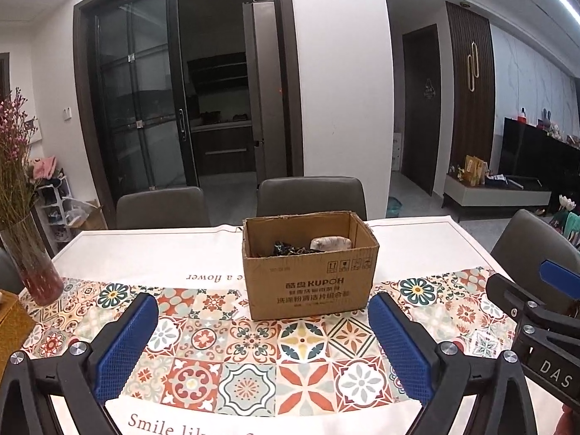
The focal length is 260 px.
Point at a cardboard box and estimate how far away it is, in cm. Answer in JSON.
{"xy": [318, 283], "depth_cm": 42.3}
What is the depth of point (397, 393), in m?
0.291
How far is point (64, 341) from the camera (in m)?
0.399
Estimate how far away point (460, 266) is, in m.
0.524
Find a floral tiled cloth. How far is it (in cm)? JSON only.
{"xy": [206, 358], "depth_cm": 39.7}
